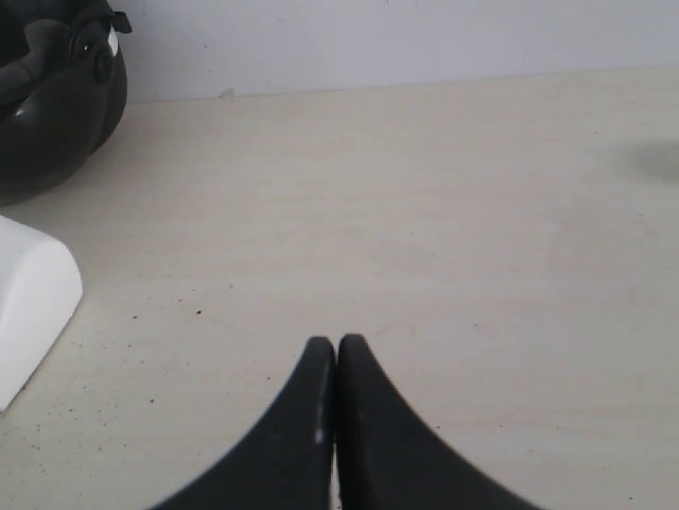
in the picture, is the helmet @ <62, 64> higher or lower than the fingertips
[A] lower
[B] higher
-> [B] higher
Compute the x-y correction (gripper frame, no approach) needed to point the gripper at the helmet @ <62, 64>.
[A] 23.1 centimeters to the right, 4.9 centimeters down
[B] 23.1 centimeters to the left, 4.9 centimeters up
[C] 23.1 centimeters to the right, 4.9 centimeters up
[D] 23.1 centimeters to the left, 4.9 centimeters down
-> [B] 23.1 centimeters to the left, 4.9 centimeters up
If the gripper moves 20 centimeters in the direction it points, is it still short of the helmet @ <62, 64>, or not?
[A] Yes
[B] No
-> [A] Yes
